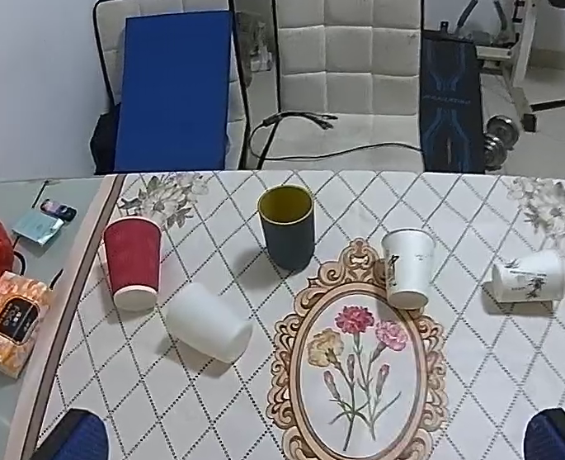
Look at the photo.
Q: If I'm looking through this camera, how far away is the point at (381, 315)?
[A] 43 cm [B] 20 cm [C] 64 cm [D] 30 cm
A: [C]
Q: If I'm looking through this camera, how far away is the point at (454, 69)?
[A] 365 cm [B] 195 cm
A: [B]
Q: If I'm looking through this camera, how far away is the point at (91, 321)?
[A] 35 cm [B] 128 cm [C] 18 cm [D] 67 cm
A: [D]
